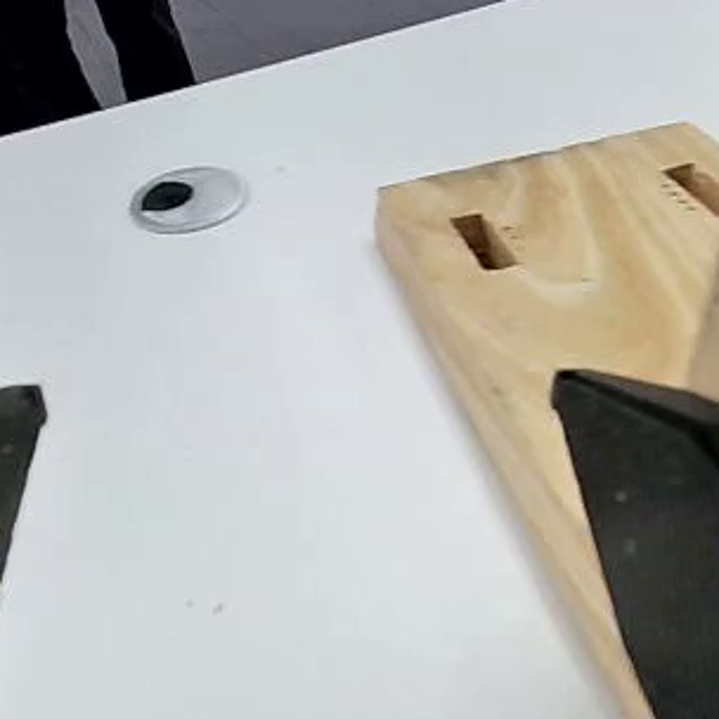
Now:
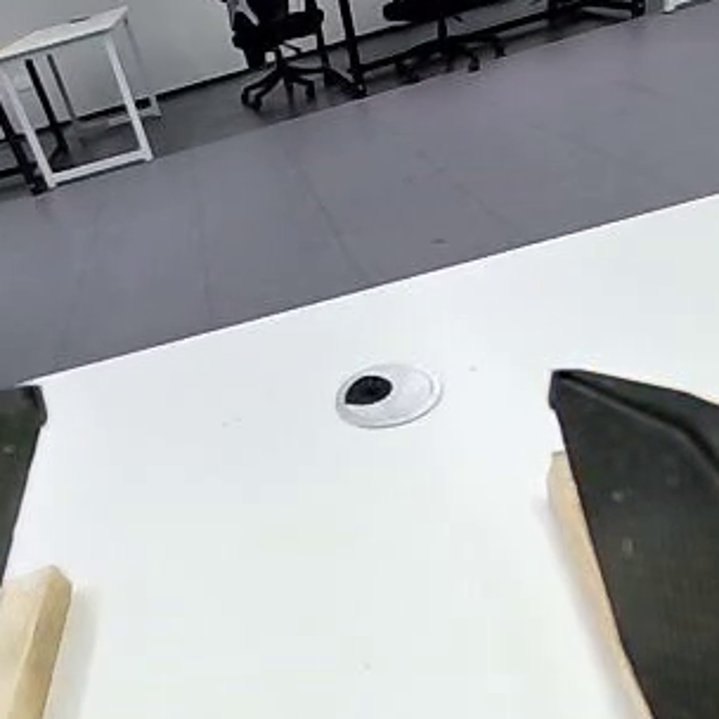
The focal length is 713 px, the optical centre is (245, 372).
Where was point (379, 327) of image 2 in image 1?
[170, 135]
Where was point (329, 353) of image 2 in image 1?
[117, 162]
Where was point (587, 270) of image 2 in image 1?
[386, 72]
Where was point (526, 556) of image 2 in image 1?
[343, 343]
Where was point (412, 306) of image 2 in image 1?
[210, 110]
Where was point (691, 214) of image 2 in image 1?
[480, 18]
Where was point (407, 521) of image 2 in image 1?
[219, 323]
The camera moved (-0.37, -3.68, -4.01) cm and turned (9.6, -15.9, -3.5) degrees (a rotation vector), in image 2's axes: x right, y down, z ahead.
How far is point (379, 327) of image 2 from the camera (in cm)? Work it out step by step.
Match in image 1: (170, 135)
Lens distortion: small
Without the rotation = (170, 135) rotated by (-9.6, 15.9, 3.5) degrees = (379, 262)
Parallax in y = 262 - 327 = -65 px
Pixels from centre = 262 - 372 = -110 px
Depth = (focal length · move down - pixels from centre · move ahead) / parallax = (713 · (-3.68) - (-110) · (-4.01)) / (-65) = (-2623.84 - 441.1) / (-65) = -3064.94 / (-65) = 47.2 cm
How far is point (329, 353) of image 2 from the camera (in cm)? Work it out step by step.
Match in image 1: (117, 162)
Lens distortion: small
Without the rotation = (117, 162) rotated by (-9.6, 15.9, 3.5) degrees = (327, 288)
Parallax in y = 288 - 353 = -65 px
Pixels from centre = 288 - 372 = -84 px
Depth = (focal length · move down - pixels from centre · move ahead) / parallax = (713 · (-3.68) - (-84) · (-4.01)) / (-65) = (-2623.84 - 336.84) / (-65) = -2960.68 / (-65) = 45.5 cm
